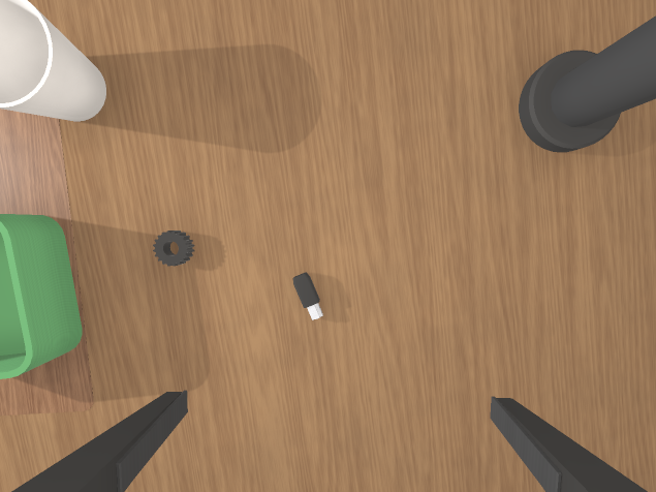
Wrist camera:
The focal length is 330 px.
**What's the z-distance of the gear at <166, 251> from the camera? (Unit: centimetres)**
34.1 cm

**How much distance separates the camera from the surface at <638, 305>? (Unit: centimetres)**
34.0 cm

**Give the depth of the bin at <33, 291> relative to the camera. (Unit: centimetres)**
30.8 cm

**What's the depth of the plug at <308, 295> in this frame? (Unit: centimetres)**
33.5 cm

**Say the depth of the cup at <22, 58>. (Unit: centimetres)**
31.5 cm

